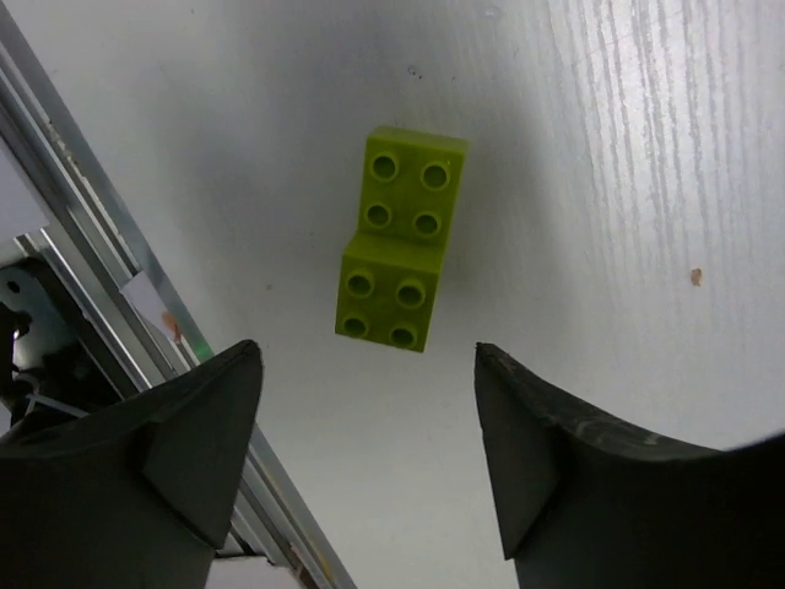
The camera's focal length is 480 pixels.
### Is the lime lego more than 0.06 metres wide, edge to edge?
no

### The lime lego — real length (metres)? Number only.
0.070

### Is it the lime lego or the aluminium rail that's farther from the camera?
aluminium rail

